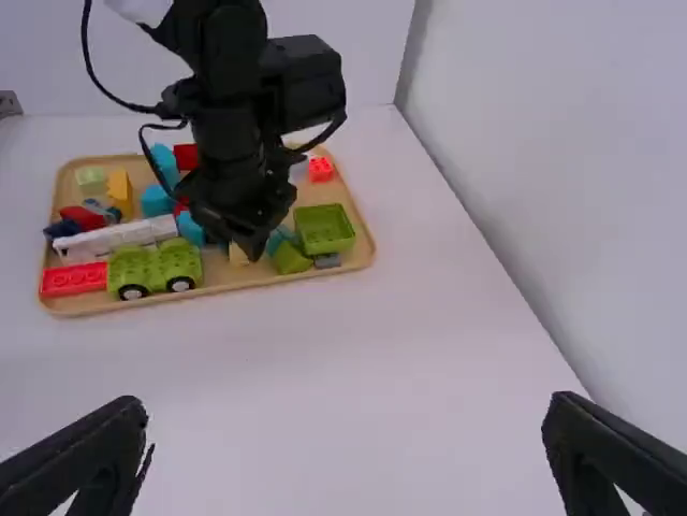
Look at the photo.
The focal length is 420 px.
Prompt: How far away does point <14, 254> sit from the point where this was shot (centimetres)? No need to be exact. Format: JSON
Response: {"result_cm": 47}

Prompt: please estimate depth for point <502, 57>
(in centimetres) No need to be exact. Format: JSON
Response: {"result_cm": 56}

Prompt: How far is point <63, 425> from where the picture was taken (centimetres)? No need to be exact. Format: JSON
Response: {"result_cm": 36}

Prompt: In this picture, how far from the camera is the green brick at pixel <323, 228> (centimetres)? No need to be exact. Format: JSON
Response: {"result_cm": 51}

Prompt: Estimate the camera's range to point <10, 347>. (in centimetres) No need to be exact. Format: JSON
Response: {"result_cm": 40}

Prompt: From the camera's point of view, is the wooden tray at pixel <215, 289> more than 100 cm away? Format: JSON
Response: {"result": false}

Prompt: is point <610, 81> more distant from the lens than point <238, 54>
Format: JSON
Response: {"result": true}

